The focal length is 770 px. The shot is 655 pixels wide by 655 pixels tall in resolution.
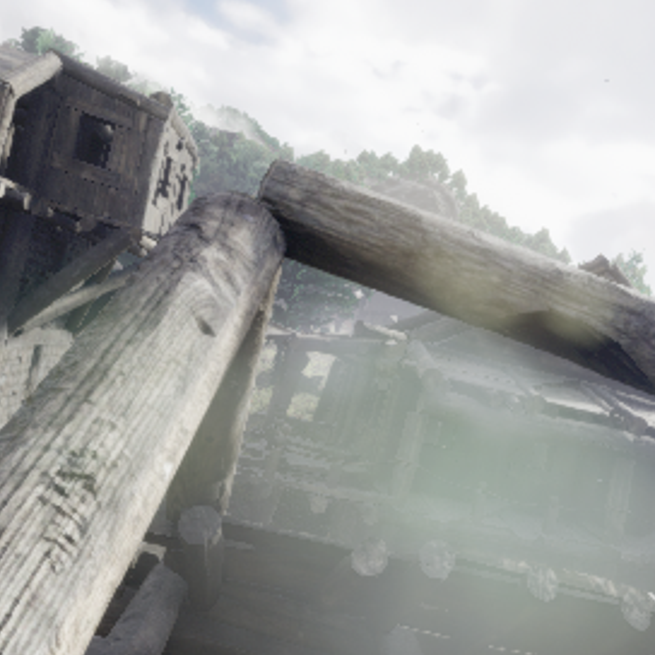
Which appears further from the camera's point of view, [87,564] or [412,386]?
[412,386]

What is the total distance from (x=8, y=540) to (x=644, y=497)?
1810 centimetres

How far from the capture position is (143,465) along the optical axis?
87.9 inches

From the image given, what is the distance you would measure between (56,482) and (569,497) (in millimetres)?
16741

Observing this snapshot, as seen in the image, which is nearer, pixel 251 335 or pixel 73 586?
pixel 73 586

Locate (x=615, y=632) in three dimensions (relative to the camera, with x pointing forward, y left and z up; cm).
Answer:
(598, -236, -251)

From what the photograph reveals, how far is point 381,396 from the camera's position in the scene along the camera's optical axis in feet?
60.7

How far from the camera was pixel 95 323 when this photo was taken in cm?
265

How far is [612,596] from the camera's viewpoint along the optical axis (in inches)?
234

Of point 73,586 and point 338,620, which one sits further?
point 338,620

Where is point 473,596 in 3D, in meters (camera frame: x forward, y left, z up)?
(6.47, -1.27, -2.31)

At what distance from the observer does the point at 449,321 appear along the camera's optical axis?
57.1ft

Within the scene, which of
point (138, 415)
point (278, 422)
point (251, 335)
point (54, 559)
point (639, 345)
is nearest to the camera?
point (54, 559)

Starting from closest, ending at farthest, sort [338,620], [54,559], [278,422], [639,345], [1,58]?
[54,559] < [639,345] < [338,620] < [1,58] < [278,422]

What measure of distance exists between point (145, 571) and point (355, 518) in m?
9.97

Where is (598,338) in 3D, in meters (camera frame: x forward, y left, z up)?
(3.46, -1.28, -0.06)

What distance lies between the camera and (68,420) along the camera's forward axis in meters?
2.19

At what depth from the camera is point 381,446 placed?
16.6 meters

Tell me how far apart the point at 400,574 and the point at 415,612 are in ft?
3.57

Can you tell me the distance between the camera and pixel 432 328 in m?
17.4

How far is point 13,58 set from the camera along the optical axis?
655 inches

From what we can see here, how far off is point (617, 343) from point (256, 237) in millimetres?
1689

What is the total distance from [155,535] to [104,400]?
14.3 ft
